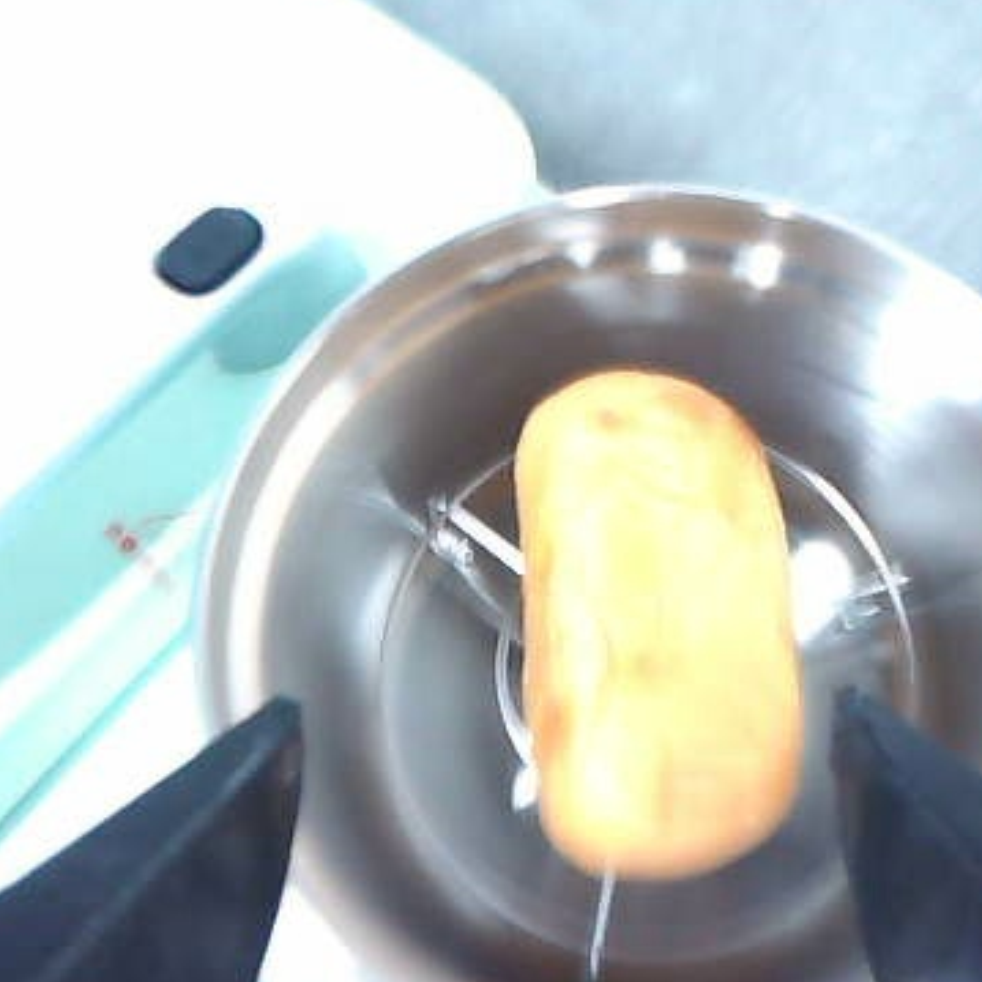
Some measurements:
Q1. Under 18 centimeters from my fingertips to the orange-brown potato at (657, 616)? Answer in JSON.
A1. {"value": true}

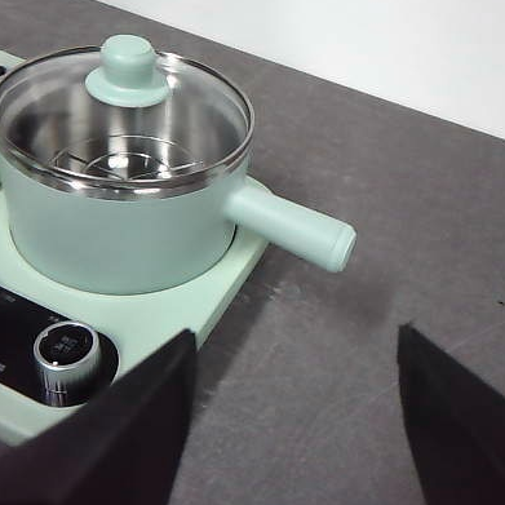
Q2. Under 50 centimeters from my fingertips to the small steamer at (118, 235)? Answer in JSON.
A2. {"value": true}

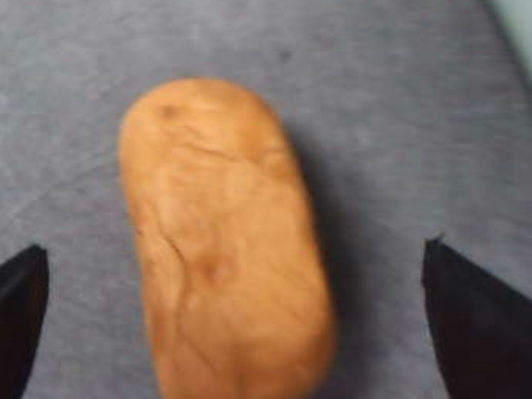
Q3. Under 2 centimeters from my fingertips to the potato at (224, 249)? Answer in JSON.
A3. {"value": false}

